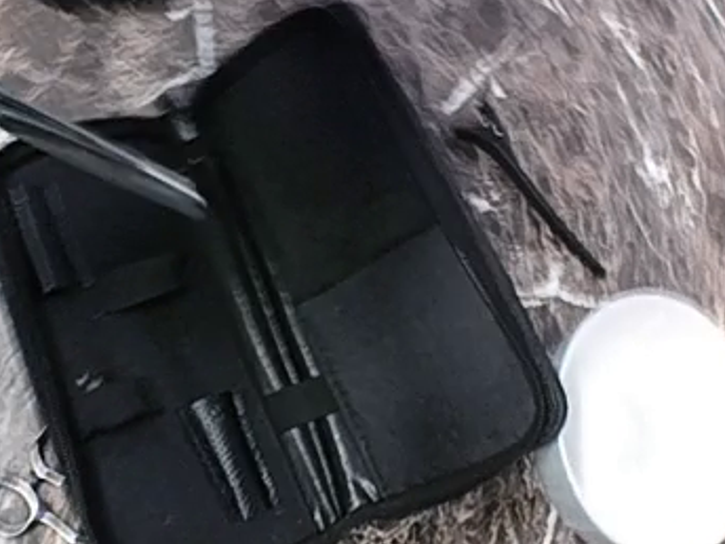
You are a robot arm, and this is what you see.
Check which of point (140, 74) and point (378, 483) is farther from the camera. point (140, 74)
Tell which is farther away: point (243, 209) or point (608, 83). point (608, 83)
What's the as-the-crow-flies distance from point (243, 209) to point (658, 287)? 23.9 centimetres
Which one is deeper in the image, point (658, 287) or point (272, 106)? point (658, 287)
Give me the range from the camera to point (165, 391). 29.3 centimetres
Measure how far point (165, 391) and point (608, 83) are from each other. 33.3 centimetres
